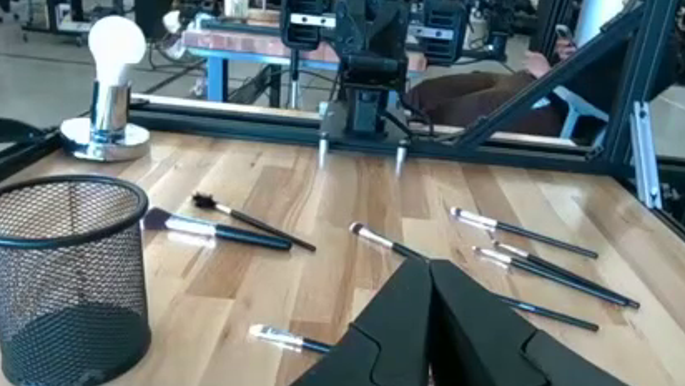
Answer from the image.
If a vertical line is drawn on the image halfway between the dark-handled brush at (576, 282) and the makeup brush at (158, 220), is the makeup brush at (158, 220) to its left or right? -> left
If columns are counted from the image's right edge, is the dark-handled brush at (576, 282)'s column number minus the makeup brush at (158, 220)'s positive or negative? -> negative
